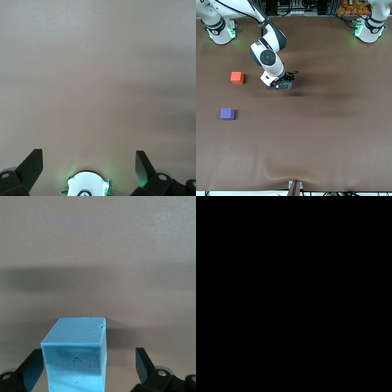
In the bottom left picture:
1. Determine whether the light blue block seen at 75,355 is positioned at a distance of less than 7 cm from the camera.
no
2. Does the camera see point 37,291 from a shorter distance than point 135,224?
no
3. How far is the light blue block seen at 75,355 away from point 37,291? Report lengths in centimeters.
10
4. depth of point 47,226
Report lengths in centimeters.
17
5. What's the distance between point 56,242 and point 87,336? Report lengths in centimeters.
11
6. I want to know how far point 56,242 is from the camera. Report lengths in centimeters.
17
7. distance from camera to point 92,236? Report lengths in centimeters.
17
8. What's the camera's distance to point 87,336? Report lengths in centimeters.
14
